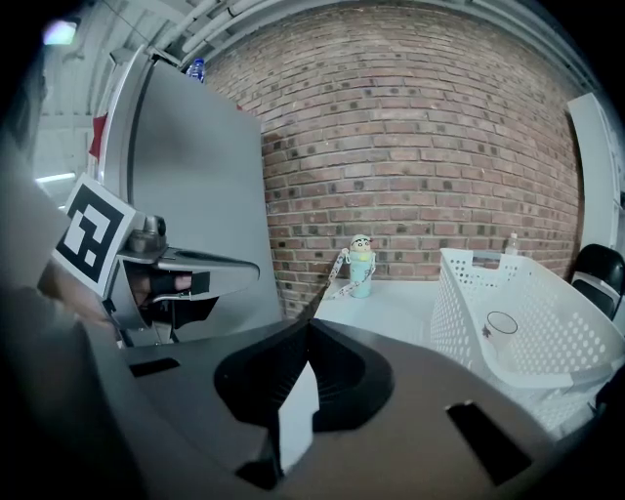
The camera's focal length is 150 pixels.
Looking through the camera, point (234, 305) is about 44.5 cm away.
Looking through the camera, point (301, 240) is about 68.6 cm away.
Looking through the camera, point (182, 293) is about 9.8 cm away.
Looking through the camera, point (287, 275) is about 76.3 cm away.
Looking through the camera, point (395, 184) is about 50.2 cm away.
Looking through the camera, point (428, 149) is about 42.0 cm away.
